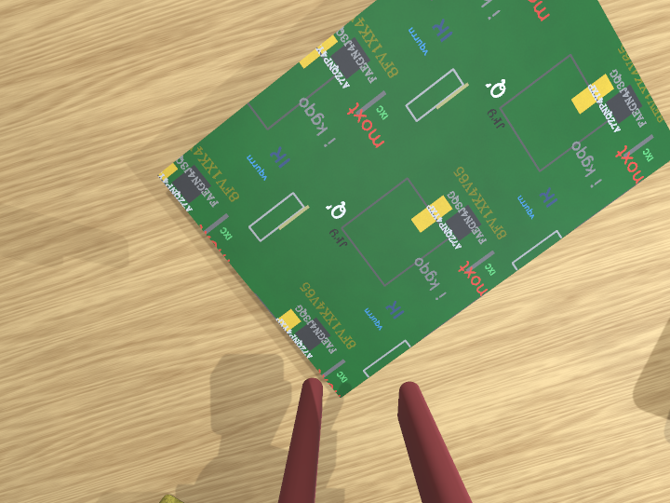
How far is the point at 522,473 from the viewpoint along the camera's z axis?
220mm

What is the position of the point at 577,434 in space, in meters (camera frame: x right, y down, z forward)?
(0.173, 0.130, 0.217)

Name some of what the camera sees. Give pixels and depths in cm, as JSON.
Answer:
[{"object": "book", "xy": [419, 167], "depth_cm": 17.3}]

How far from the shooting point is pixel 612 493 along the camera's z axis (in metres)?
0.224

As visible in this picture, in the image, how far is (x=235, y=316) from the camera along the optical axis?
198mm

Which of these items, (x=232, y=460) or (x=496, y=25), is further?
(x=232, y=460)

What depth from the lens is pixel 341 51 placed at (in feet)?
0.537

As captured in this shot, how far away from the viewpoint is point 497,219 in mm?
178

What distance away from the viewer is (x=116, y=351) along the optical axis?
198mm

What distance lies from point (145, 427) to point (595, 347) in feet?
1.018

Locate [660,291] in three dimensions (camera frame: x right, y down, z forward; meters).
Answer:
(0.219, 0.027, 0.205)

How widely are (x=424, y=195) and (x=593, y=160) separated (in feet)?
0.326

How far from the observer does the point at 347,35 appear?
0.163 m

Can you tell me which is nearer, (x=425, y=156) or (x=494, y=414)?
(x=425, y=156)

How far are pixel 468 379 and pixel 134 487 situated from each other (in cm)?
24.2

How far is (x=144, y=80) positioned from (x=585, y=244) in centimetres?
29.1

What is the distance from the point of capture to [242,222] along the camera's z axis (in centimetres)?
17.3

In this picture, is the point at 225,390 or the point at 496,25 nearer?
the point at 496,25
